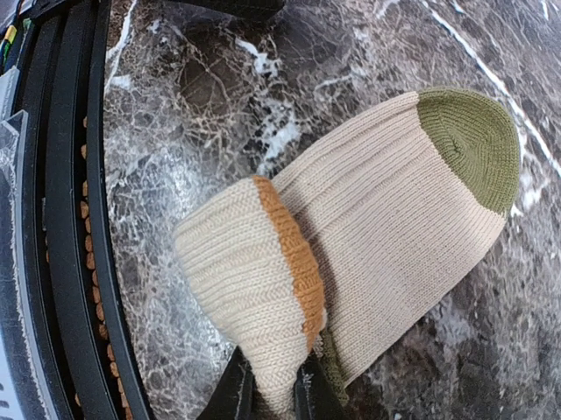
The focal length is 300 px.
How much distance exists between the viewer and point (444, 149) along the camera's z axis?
0.362 feet

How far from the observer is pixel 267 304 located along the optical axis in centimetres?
7.4

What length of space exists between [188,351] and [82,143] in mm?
117

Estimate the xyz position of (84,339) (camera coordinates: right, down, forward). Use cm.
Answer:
(-8.5, 5.8, 10.9)

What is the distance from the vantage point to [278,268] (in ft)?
0.247

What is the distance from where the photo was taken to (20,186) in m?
0.125

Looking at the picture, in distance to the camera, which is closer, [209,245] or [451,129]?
[209,245]

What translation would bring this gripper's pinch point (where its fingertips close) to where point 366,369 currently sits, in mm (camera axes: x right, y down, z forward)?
(36, 9, 6)

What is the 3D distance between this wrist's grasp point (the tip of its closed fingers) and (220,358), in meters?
0.024

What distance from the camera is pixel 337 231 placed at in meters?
0.103

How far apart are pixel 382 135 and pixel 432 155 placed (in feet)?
0.081

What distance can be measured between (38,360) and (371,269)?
0.161 m

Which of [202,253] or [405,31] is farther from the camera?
[405,31]

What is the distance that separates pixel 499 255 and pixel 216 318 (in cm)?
11.8

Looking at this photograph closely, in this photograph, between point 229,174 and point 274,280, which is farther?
point 229,174

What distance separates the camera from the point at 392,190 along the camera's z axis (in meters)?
0.107

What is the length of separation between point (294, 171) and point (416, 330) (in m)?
0.078

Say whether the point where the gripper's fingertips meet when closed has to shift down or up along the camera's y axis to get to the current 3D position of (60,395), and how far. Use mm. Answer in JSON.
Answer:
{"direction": "down", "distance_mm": 39}

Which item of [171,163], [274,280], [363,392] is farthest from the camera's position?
[171,163]

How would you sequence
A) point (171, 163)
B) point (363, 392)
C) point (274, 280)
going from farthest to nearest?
1. point (171, 163)
2. point (363, 392)
3. point (274, 280)

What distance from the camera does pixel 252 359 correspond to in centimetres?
7.2

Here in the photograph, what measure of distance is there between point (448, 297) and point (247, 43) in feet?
0.487

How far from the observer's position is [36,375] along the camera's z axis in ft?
0.333

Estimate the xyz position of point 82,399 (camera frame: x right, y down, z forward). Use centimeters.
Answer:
(-8.9, 8.9, 10.2)

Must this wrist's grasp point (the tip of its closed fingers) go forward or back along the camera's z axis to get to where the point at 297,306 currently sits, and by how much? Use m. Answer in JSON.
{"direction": "back", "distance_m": 0.019}

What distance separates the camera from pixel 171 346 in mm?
107

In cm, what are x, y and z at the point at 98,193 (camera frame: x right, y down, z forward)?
(-8.0, -0.8, 12.3)
